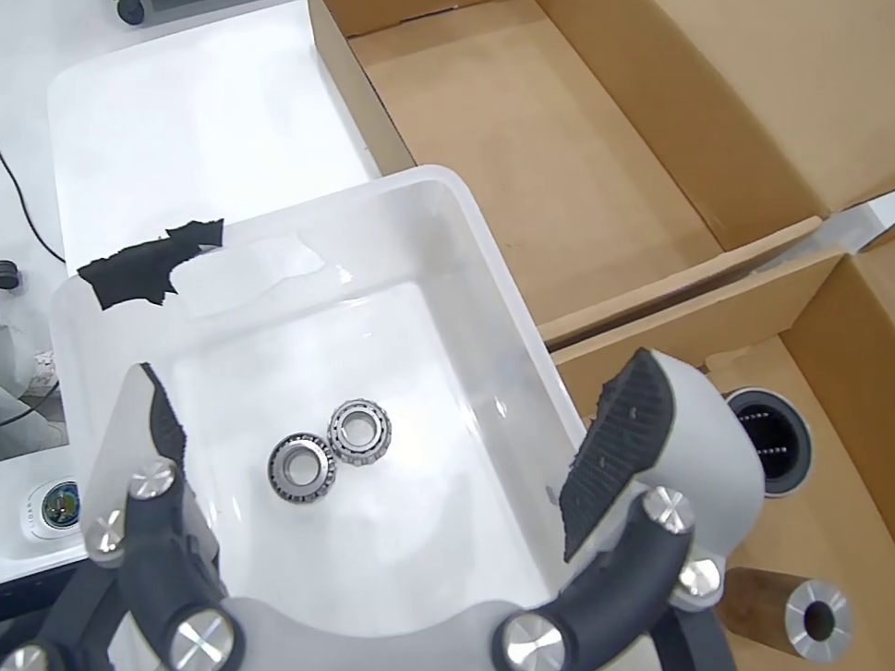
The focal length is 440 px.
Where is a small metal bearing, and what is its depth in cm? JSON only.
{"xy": [359, 427], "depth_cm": 25.7}
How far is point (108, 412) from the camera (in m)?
0.193
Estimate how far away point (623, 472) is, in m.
0.086
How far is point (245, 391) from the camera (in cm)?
27.2
